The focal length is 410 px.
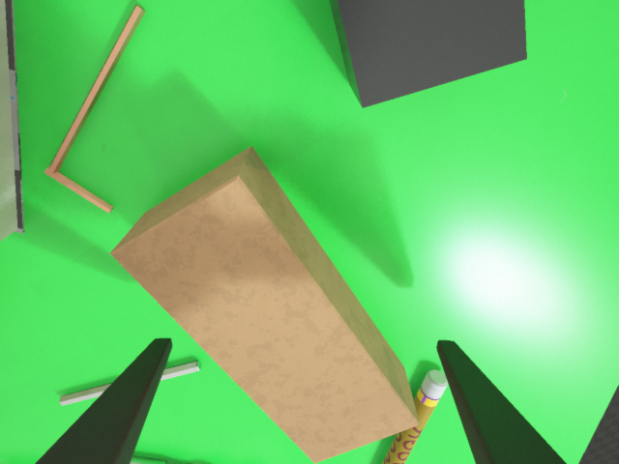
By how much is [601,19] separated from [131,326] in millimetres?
220

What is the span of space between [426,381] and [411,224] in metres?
0.085

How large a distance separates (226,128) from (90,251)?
8.2 cm

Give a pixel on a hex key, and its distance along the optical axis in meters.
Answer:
[89,106], 0.142 meters

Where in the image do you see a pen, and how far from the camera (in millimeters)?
(424,409), 202 millimeters

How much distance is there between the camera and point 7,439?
23.1 centimetres

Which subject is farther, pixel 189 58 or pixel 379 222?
pixel 379 222

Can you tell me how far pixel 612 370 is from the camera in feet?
0.665

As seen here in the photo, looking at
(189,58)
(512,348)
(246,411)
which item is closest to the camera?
(189,58)

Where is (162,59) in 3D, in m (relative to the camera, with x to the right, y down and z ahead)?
(-0.050, -0.058, 0.137)

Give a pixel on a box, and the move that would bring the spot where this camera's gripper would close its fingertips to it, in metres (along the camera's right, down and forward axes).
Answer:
[270, 308], offset (-0.012, -0.018, -0.022)

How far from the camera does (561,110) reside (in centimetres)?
14.4

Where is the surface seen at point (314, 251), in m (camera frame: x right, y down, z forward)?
(0.002, 0.008, 0.156)

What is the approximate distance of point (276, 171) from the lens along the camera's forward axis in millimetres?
155

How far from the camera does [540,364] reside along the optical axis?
201mm

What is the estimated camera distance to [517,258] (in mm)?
173

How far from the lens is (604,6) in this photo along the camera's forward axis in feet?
0.423

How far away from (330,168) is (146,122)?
0.227 ft

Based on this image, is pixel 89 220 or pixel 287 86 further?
pixel 89 220

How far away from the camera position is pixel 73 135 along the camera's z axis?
14.6 centimetres
